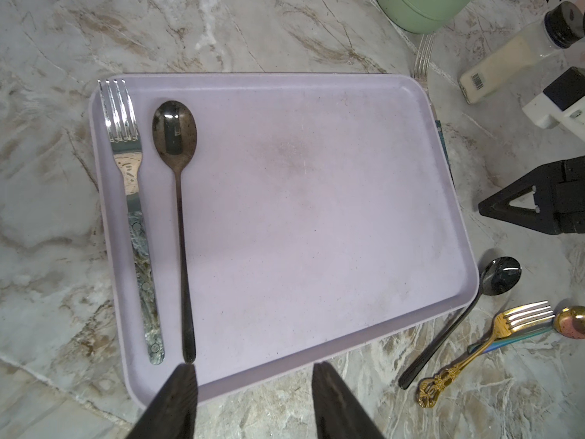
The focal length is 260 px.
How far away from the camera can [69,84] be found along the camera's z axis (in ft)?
0.664

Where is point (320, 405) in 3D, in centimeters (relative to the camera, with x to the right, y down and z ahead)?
(0.8, 5.6, 8.5)

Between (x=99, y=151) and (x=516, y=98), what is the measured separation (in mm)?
574

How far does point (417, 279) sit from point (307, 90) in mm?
231

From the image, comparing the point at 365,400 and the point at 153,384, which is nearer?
the point at 153,384

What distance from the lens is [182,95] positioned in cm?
23.7

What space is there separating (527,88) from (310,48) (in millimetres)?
381

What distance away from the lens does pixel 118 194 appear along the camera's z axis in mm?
199

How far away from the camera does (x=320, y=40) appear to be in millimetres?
320

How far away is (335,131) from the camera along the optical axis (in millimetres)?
300

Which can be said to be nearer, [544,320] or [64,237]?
[64,237]

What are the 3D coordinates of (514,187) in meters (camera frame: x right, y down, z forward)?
(0.239, -0.032, 0.320)

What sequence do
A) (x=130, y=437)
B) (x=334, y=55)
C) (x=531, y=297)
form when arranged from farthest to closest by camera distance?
(x=531, y=297), (x=334, y=55), (x=130, y=437)

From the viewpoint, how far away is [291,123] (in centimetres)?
27.9

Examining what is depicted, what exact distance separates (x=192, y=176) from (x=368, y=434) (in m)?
0.213

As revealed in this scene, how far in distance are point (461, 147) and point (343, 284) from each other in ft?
0.840

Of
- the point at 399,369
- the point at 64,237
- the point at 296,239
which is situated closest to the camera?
the point at 64,237

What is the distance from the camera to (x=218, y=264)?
0.729 ft

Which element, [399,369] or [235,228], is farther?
[399,369]

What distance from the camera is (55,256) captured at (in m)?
0.178

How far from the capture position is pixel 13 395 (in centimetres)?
15.4

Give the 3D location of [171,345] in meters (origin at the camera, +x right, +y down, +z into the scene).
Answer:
(-0.098, 0.095, 0.196)

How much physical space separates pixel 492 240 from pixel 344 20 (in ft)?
1.064
